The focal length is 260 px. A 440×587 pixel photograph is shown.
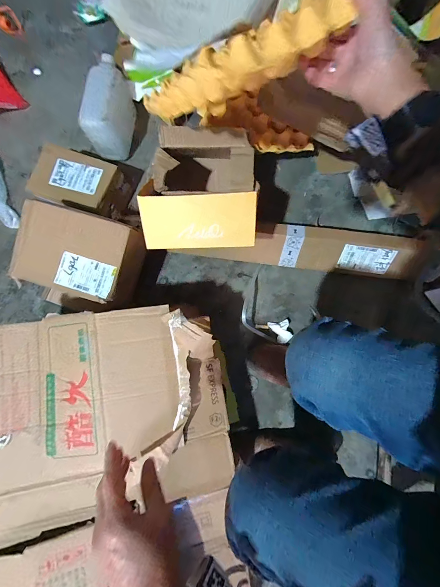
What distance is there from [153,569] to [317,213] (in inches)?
33.24

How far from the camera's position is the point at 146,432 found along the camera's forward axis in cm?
50.7

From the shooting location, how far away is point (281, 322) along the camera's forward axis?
0.720 meters

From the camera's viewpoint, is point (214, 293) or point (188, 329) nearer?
point (188, 329)

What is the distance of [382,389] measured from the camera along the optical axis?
266mm

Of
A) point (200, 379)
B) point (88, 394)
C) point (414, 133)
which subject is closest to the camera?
point (414, 133)

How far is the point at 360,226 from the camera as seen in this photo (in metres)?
0.792

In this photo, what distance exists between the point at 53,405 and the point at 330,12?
0.739 meters

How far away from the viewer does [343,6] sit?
0.971ft

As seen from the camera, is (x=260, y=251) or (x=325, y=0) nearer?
(x=325, y=0)

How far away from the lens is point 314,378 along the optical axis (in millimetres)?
284

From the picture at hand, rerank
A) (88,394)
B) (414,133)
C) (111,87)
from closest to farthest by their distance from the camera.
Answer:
(414,133) < (88,394) < (111,87)

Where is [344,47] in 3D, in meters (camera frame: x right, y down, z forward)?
(0.160, -0.317, 0.337)

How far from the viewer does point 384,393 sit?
0.874 feet

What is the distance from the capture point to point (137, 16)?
2.244 ft

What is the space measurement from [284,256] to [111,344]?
1.632 ft

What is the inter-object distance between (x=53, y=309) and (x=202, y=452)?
0.577 metres

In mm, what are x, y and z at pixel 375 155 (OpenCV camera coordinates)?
(182, -162, 306)

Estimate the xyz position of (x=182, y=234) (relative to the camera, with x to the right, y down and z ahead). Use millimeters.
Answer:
(-74, -118, 519)

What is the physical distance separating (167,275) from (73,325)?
0.312 m

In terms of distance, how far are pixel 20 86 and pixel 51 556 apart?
4.473ft

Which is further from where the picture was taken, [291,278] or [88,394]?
[291,278]

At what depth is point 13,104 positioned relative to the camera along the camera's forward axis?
2.897 feet
